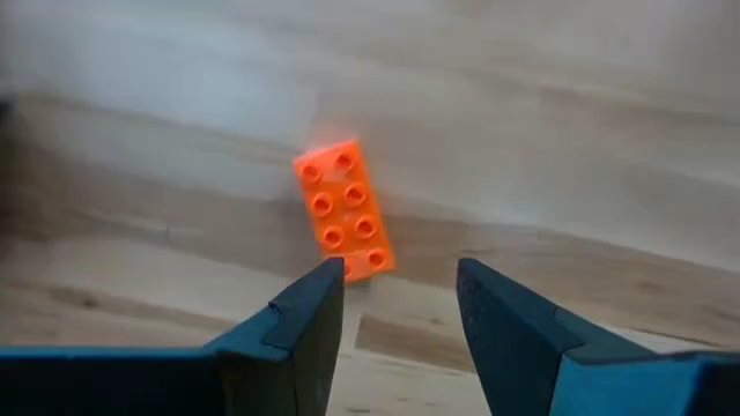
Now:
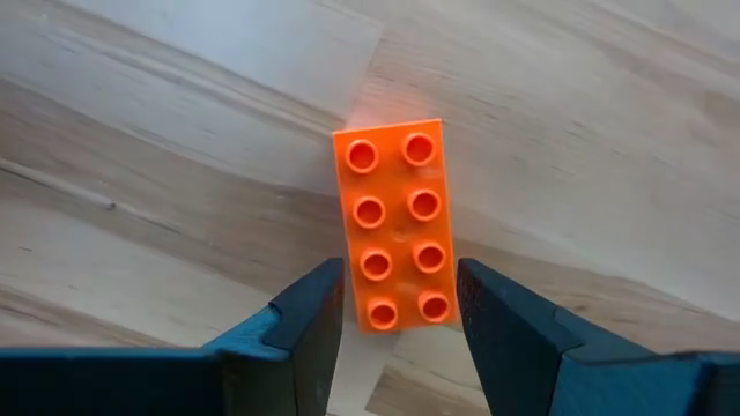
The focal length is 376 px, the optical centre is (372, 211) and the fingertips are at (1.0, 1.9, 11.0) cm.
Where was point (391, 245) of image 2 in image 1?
[339, 224]
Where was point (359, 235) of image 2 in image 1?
[318, 221]
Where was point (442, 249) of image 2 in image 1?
[372, 221]
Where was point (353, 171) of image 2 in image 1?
[308, 181]
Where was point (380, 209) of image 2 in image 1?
[328, 202]
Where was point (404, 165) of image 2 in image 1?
[337, 173]
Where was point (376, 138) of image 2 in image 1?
[318, 158]
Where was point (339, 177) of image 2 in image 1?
[301, 186]
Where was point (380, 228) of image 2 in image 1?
[330, 214]
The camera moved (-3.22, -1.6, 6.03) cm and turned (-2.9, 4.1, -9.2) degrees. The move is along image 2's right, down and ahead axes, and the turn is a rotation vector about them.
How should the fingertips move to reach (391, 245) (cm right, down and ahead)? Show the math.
Match in image 1: (339, 224)
Lens distortion: small
Corrected for the turn = (339, 224) rotated by (2.9, -4.1, 9.2) degrees = (312, 197)
Disparity in x = 312 − 391 = -79 px
Pixels from centre = 312 − 372 = -60 px
Depth = (focal length × move right − pixels from centre × move ahead) ÷ disparity = (376 × (-3.22) − (-60) × 6.03) ÷ (-79) = (-1210.72 − (-361.8)) ÷ (-79) = -848.92 ÷ (-79) = 10.7 cm
Right of the camera = (x − centre x) × depth ÷ focal length = (391 − 372) × 10.7 ÷ 376 = 0.5 cm
Down from the camera = (y − centre y) × depth ÷ focal length = (245 − 211) × 10.7 ÷ 376 = 1.0 cm
Offset = (right, down, depth) − fingertips = (0.5, 1.0, 10.7) − (1.0, 1.9, 11.0) = (-0.5, -0.9, -0.3) cm
If I closed now, would that point be between the fingertips? yes
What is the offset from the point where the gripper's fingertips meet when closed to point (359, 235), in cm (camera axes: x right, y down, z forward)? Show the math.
Match in image 1: (318, 221)
Lens distortion: small
Corrected for the turn = (318, 221) rotated by (2.9, -4.1, 9.2) degrees = (291, 191)
Disparity in x = 291 − 359 = -68 px
Pixels from centre = 291 − 372 = -81 px
Depth = (focal length × move right − pixels from centre × move ahead) ÷ disparity = (376 × (-3.22) − (-81) × 6.03) ÷ (-68) = (-1210.72 − (-488.43)) ÷ (-68) = -722.29 ÷ (-68) = 10.6 cm
Right of the camera = (x − centre x) × depth ÷ focal length = (359 − 372) × 10.6 ÷ 376 = -0.4 cm
Down from the camera = (y − centre y) × depth ÷ focal length = (235 − 211) × 10.6 ÷ 376 = 0.7 cm
Offset = (right, down, depth) − fingertips = (-0.4, 0.7, 10.6) − (1.0, 1.9, 11.0) = (-1.4, -1.2, -0.4) cm
If I closed now, would that point be between the fingertips? maybe
